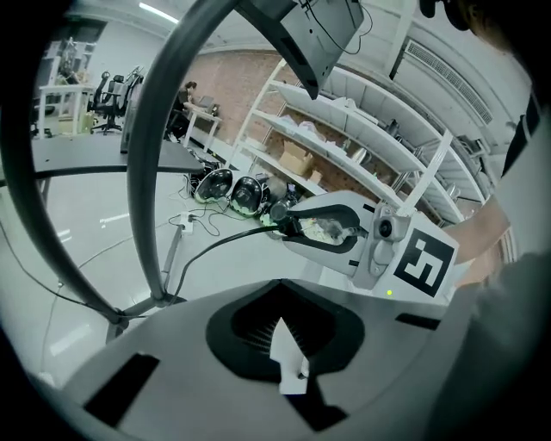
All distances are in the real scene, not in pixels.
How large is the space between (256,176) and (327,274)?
126.9cm

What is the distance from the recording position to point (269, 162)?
138.5cm

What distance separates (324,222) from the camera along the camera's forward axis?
1.742m

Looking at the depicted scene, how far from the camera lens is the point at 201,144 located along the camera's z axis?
243.3 centimetres

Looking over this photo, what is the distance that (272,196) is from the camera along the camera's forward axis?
1479 millimetres

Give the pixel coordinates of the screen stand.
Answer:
[143, 190]

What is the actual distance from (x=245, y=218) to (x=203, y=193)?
0.489 metres

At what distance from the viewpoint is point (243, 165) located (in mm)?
2224

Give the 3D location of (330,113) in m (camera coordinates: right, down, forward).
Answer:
(0.597, -1.218, 1.204)

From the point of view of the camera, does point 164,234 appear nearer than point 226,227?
Yes

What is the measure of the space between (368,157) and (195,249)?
170.7cm

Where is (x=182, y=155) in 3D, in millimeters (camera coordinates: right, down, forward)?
(-250, -165, 275)

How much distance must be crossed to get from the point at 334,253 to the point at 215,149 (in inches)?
117.35

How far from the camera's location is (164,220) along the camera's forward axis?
76.6cm

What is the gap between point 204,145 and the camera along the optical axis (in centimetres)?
240.7

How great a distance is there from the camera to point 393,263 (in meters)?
0.102

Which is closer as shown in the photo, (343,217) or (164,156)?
(343,217)

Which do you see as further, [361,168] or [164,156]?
[361,168]
